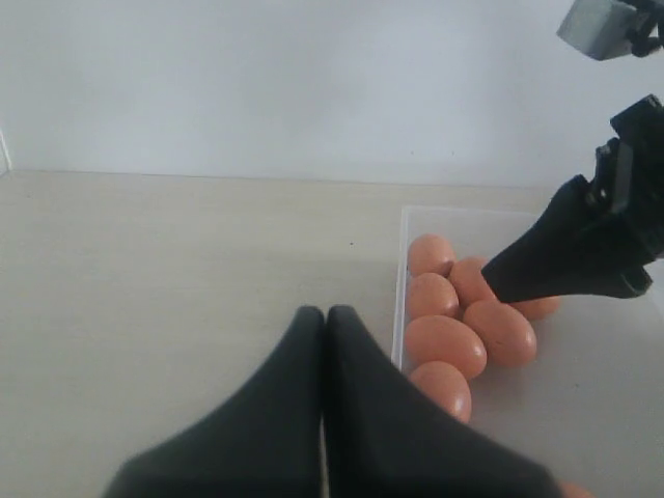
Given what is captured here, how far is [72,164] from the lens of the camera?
2.360 feet

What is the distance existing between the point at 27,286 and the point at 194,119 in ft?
0.94

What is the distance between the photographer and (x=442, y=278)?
408mm

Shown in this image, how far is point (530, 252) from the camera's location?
29.0 centimetres

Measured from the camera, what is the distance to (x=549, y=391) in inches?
14.28

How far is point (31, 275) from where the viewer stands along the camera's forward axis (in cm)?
50.3

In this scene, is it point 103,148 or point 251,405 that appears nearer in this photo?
point 251,405

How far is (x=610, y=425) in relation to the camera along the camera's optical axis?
33.9cm

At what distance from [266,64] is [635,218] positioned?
1.559 feet

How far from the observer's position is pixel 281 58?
616 mm

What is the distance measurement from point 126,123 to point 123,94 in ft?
0.13

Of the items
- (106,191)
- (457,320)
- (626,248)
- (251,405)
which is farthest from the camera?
(106,191)

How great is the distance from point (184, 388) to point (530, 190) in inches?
19.80

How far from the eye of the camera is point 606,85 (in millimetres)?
602

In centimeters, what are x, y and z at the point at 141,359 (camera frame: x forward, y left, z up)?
(40.1, 14.7, -10.4)

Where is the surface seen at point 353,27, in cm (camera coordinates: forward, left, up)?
(59.1, -2.7, 22.9)

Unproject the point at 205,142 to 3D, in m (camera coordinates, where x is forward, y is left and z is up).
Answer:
(0.681, 0.165, 0.111)

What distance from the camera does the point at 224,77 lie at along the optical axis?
0.64 m

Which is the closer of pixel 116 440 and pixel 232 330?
pixel 116 440

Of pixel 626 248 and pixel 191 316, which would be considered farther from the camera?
pixel 191 316

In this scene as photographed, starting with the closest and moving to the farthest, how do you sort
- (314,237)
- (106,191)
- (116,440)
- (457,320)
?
1. (116,440)
2. (457,320)
3. (314,237)
4. (106,191)

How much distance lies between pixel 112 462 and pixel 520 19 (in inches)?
22.58

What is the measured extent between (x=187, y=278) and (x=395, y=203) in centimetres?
27.3
